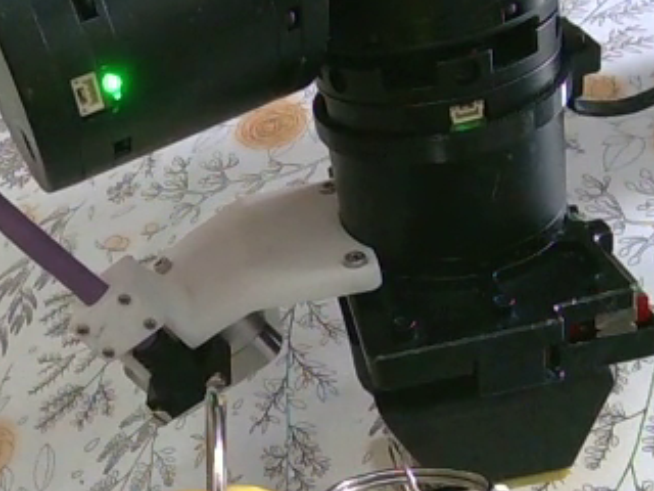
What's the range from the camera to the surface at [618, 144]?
It's roughly 378 mm from the lens.
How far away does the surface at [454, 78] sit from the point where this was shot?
About 171 mm.
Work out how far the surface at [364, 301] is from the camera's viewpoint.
I'd estimate 197 mm.
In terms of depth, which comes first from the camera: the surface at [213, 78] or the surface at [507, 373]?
The surface at [213, 78], I think.
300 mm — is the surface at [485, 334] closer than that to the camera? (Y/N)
Y.
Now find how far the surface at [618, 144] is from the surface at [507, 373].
It comes to 223 mm.
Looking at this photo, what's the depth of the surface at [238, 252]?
206 mm, roughly.
